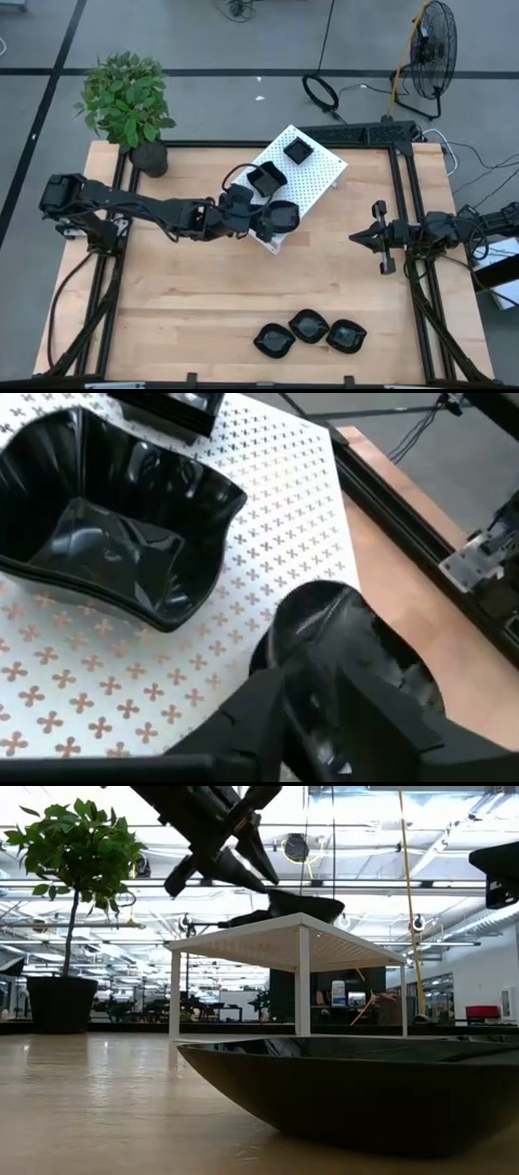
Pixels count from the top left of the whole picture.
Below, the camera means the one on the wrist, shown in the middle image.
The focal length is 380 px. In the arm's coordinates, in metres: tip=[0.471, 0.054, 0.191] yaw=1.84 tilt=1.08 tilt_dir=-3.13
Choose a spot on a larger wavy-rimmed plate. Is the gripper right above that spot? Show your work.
Larger wavy-rimmed plate: at (81, 516)
Where the gripper would land: (234, 737)
Error right in the image ≈ -0.083 m
Error up in the image ≈ 0.085 m
Image right, in the arm's axes = (cos(yaw), sin(yaw)) = (cos(1.84), sin(1.84)) = (-0.266, 0.964)
Image up, in the arm's axes = (-sin(yaw), cos(yaw)) = (-0.964, -0.266)
Move = error right × image right + error up × image up = -0.083 × (-0.266, 0.964) + 0.085 × (-0.964, -0.266) = (-0.060, -0.103) m
Goal = tip + move = (0.471, 0.054) + (-0.060, -0.103) = (0.411, -0.049) m
Length of the move = √((-0.060)² + (-0.103)²) = 0.119 m
Lined up (within 0.02 m)? 0.119 ≥ 0.02, so no
